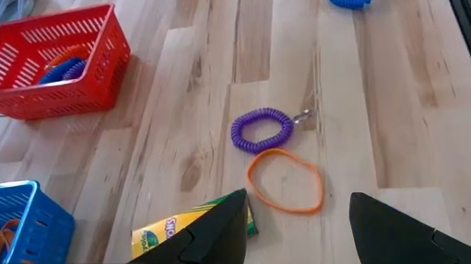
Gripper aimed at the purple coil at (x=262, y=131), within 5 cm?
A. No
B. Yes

B. Yes

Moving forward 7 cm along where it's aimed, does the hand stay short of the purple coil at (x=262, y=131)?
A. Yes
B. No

A. Yes

